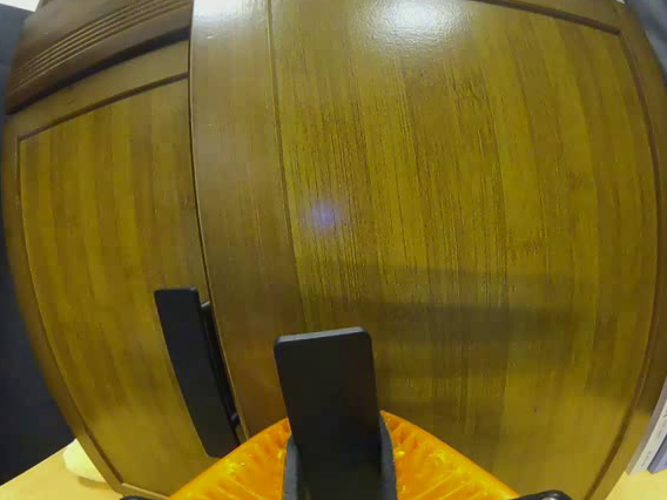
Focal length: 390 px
In this picture, how far from the camera is point (612, 227)?
5.8 inches

What's the depth to point (127, 289)?
9.7 inches

Point (289, 105) to point (432, 486), how far?
6.0 inches

Find the depth of point (325, 396).
4.3 inches

From where this photo was taken, how far away is point (432, 486)?
3.1 inches

How much more distant from the viewpoint is point (76, 229) than point (500, 465)?
3.0 inches

